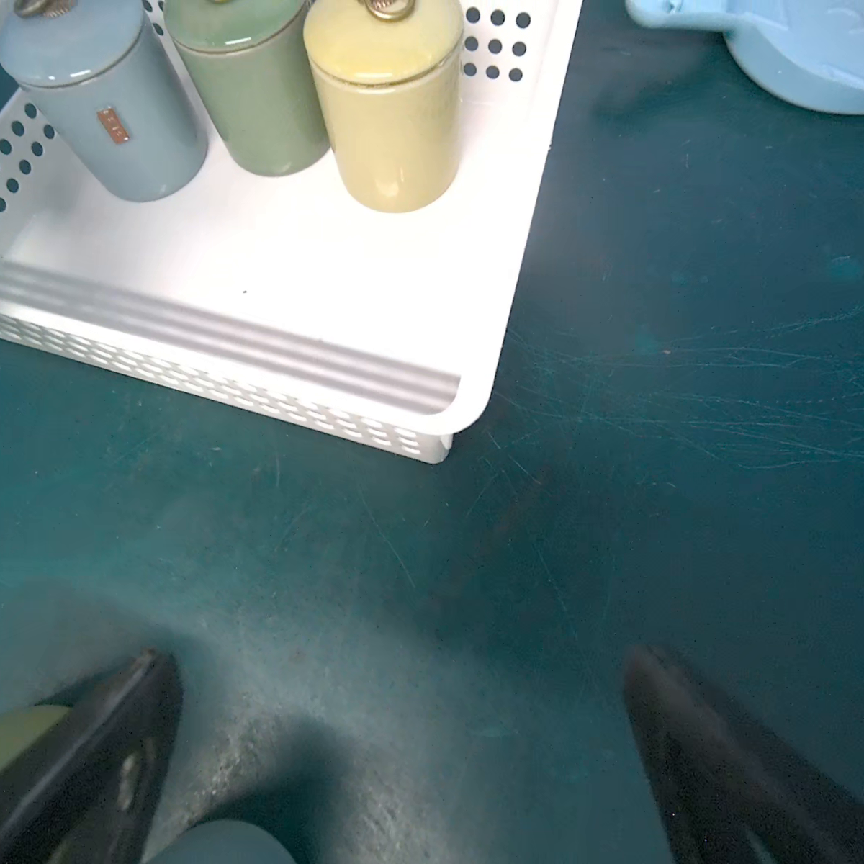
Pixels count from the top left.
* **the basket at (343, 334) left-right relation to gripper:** left
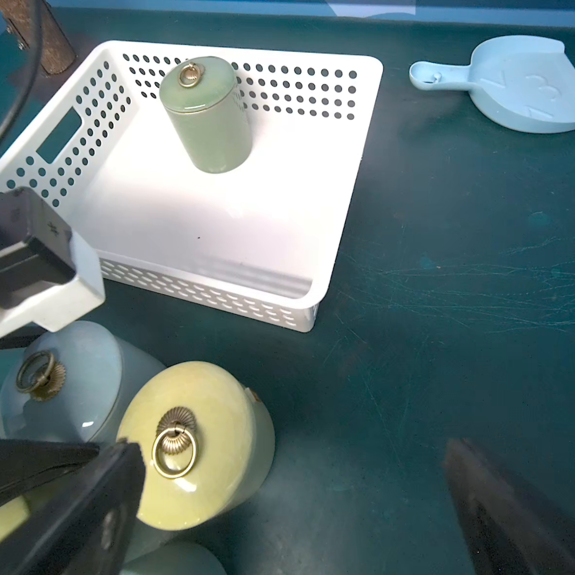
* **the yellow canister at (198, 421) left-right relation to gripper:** left
